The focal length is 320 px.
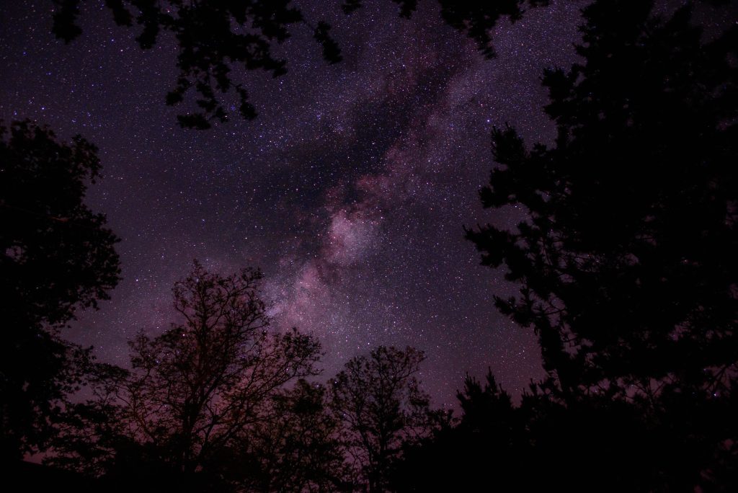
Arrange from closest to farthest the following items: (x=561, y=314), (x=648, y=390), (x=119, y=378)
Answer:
1. (x=648, y=390)
2. (x=561, y=314)
3. (x=119, y=378)

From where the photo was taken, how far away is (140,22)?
4.59m

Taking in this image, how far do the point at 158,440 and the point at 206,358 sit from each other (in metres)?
3.78

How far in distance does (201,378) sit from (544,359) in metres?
14.2

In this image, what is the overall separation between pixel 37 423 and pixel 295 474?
11505mm

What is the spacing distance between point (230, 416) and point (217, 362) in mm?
2550

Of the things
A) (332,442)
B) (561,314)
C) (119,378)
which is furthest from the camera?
(332,442)

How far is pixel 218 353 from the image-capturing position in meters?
15.2

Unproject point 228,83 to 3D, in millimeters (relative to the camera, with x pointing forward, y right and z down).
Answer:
(5164, -2282, -2658)

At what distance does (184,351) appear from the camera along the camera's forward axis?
1502cm

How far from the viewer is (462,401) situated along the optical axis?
10.3 m

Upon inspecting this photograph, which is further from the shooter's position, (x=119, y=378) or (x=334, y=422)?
(x=334, y=422)

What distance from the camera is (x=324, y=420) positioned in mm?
19547

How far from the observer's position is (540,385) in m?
8.77

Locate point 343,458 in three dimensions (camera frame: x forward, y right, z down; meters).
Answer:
(19.39, -1.56, 12.98)

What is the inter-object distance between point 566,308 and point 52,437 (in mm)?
18254

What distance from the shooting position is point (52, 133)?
11.9 m

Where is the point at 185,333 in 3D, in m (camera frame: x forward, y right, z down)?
(15.23, -8.81, 4.17)

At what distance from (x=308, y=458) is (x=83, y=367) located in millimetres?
12203

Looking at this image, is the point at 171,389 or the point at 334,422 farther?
the point at 334,422

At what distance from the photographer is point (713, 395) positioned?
248 inches

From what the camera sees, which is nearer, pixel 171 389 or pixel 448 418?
pixel 448 418

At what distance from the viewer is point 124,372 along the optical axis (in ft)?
45.6
